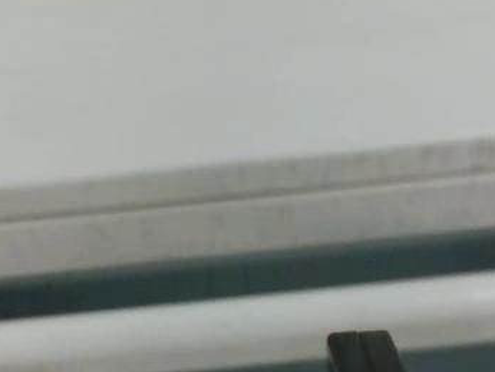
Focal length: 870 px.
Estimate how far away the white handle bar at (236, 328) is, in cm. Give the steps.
Actual size ~ 2.1 cm
Opposite edges: (233, 298), (240, 367)
Apparent size = sqrt((240 - 233)**2 + (367 - 298)**2) = 69 px
Depth = focal length * actual size / apparent size = 870 * 2.1 / 69 = 26.5 cm
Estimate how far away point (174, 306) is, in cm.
25.6
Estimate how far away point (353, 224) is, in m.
0.275
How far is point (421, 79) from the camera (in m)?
0.272
